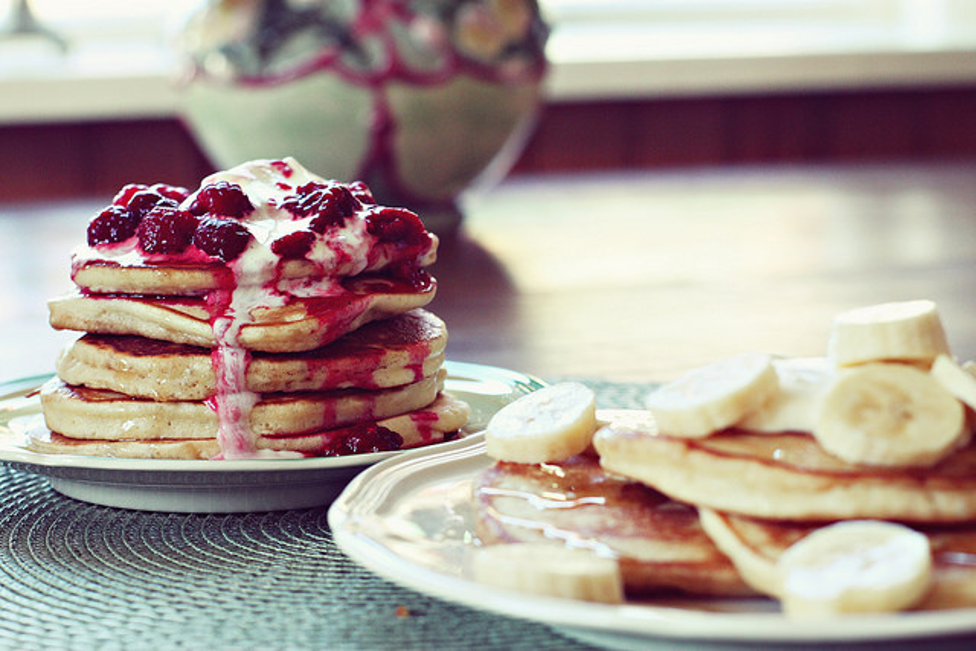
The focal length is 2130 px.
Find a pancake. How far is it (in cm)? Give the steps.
Pixel: (305, 445)
Edge pixels: (31, 448), (464, 424)
Apparent size = sqrt((464 - 31)^2 + (448 - 424)^2) = 434 px
True size ≈ 11.5 cm
Depth = focal length * true size / apparent size = 2130 * 11.5 / 434 = 56.4 cm
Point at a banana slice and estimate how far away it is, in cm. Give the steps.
Pixel: (889, 416)
Edge pixels: (821, 412), (964, 421)
Apparent size = sqrt((964 - 821)^2 + (421 - 412)^2) = 143 px
True size ≈ 3.0 cm
Depth = focal length * true size / apparent size = 2130 * 3.0 / 143 = 44.7 cm
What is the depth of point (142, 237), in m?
0.563
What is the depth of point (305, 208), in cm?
57.0
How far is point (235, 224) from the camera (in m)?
0.553
